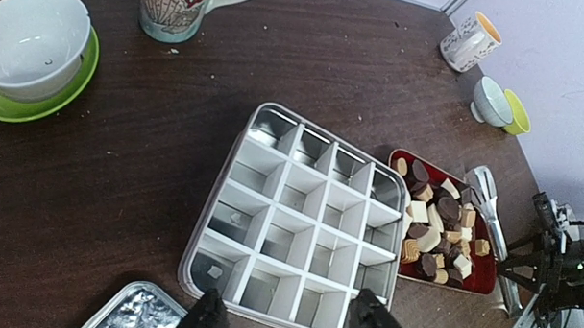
Input: Which direction and how far sideways to align the fingertips with the green saucer located at 3,108?
[1] 0.26 m to the left
[2] 0.26 m to the right
Output: [1] 0.26 m to the left
Input: Is the green saucer located at 3,108 beyond where the jaws end up after a 0.3 m advance along their pointing direction?
[1] No
[2] Yes
Output: [1] No
Input: How far does the hand have to reach forward to get level with the red tray located at 481,281?
[1] 0.12 m
[2] 0.20 m
[3] 0.34 m
Output: [2] 0.20 m
